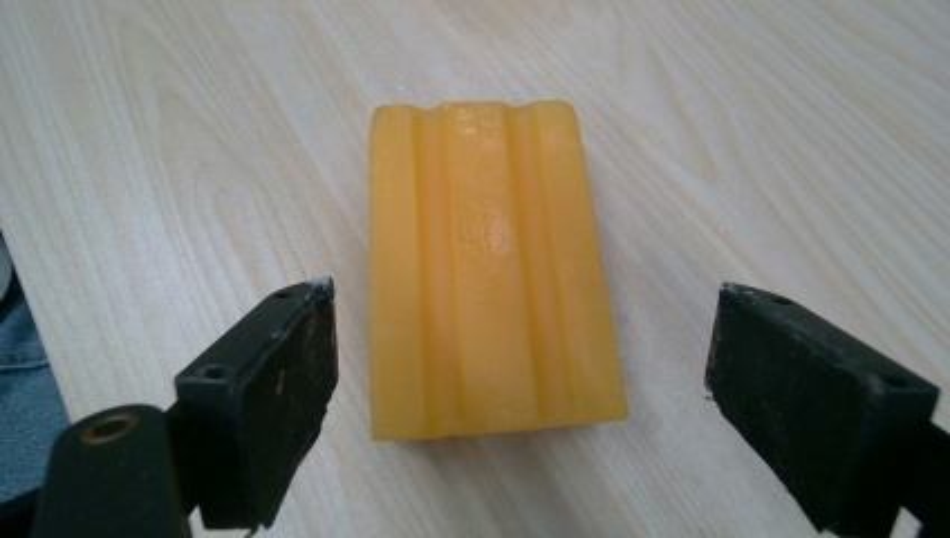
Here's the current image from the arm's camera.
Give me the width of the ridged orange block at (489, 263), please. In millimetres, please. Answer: I'd estimate 70 mm.
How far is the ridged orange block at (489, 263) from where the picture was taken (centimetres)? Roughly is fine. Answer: Roughly 15 cm.
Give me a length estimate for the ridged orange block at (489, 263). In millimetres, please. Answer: Estimated 105 mm.
